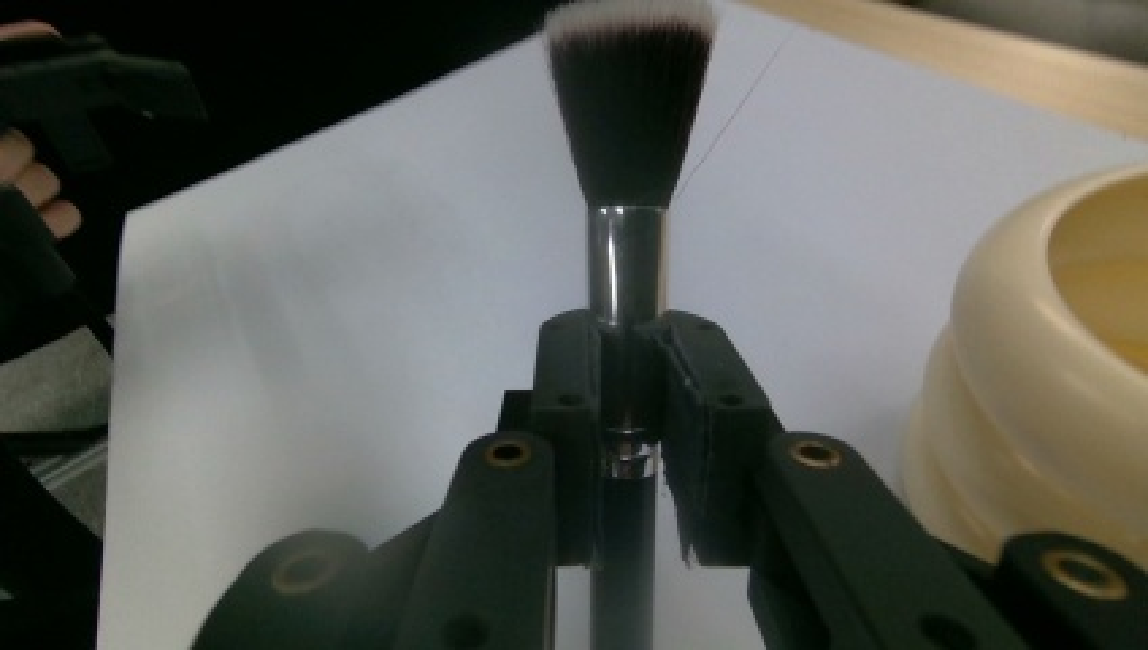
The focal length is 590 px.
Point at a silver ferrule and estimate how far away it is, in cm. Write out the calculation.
Position in the image: (626, 226)
Edges: (626, 207), (626, 329)
Span in the image = 329 - 207 = 122 px
Real span ≈ 1.8 cm
Distance from the camera = focal length × real span / span in the image = 590 × 1.8 / 122 = 8.7 cm
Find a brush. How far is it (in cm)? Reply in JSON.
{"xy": [626, 47], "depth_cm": 7.6}
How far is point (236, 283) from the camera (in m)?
0.36
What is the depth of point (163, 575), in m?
0.23
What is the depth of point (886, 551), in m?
0.05
